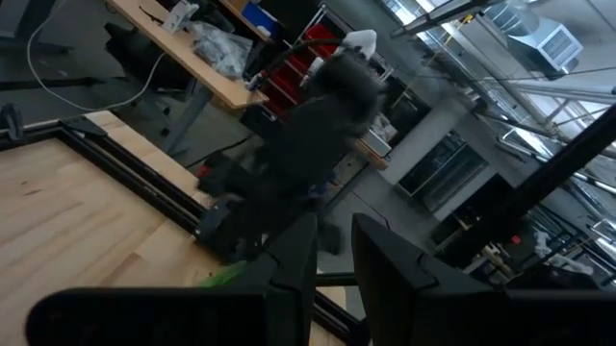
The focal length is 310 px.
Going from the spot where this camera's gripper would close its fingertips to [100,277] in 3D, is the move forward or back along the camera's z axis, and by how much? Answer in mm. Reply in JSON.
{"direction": "forward", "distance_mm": 316}

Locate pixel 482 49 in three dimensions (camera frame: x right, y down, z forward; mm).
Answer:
(2175, -1594, 3887)

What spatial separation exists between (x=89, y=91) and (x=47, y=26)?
724 millimetres

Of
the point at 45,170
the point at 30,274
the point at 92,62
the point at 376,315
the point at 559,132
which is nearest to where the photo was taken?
the point at 376,315

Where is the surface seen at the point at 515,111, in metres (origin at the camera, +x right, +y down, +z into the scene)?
(2.941, -0.930, 4.418)

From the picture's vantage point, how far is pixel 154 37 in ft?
5.266

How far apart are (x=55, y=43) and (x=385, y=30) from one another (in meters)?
3.847

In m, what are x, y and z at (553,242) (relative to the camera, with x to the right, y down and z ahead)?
(3.587, 0.983, 4.530)

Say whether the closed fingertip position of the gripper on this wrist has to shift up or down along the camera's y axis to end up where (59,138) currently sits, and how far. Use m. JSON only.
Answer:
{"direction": "up", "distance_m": 0.087}

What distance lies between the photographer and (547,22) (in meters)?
3.079

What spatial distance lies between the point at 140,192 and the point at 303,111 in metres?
0.466

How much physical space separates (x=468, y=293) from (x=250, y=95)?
2.024 metres

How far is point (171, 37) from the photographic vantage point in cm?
177.4

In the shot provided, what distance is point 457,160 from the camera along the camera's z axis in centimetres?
495.2

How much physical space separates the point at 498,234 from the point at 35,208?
0.741 m

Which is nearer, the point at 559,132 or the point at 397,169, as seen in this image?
the point at 559,132

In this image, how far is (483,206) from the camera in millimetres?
5004

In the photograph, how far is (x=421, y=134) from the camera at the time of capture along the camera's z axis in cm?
495.8

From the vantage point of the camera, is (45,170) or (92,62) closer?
(45,170)

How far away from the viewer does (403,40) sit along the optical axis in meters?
4.513

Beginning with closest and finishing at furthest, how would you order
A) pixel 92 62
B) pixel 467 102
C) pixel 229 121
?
pixel 92 62 → pixel 229 121 → pixel 467 102

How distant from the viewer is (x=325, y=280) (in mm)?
638

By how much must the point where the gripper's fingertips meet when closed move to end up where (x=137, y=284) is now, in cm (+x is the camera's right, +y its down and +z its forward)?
(-26.5, 14.1, 34.6)

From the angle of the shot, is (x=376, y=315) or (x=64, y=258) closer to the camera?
(x=376, y=315)

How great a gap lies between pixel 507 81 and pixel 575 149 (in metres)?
4.193

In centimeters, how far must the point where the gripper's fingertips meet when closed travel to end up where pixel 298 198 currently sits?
19.0

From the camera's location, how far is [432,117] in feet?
15.978
